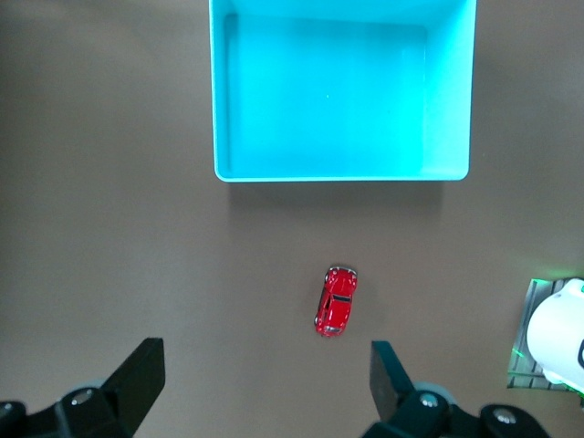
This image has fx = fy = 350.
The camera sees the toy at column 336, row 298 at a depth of 51 cm.
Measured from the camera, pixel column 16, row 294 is 47 cm away.
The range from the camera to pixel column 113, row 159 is 47 cm.
